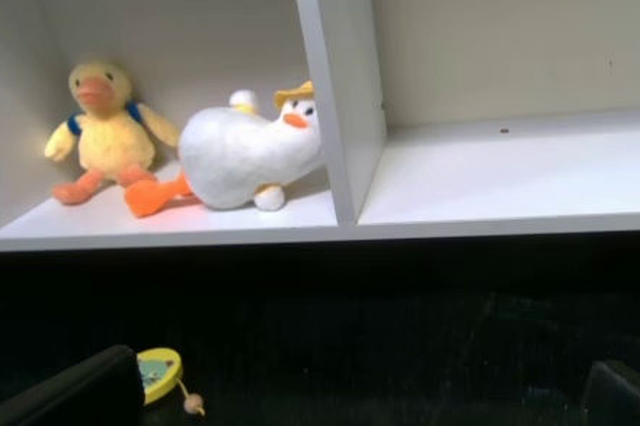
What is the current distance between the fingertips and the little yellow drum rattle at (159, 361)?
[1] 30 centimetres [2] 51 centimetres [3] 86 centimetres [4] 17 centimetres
1

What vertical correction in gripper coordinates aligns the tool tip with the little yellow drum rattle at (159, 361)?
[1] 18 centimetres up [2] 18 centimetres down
2

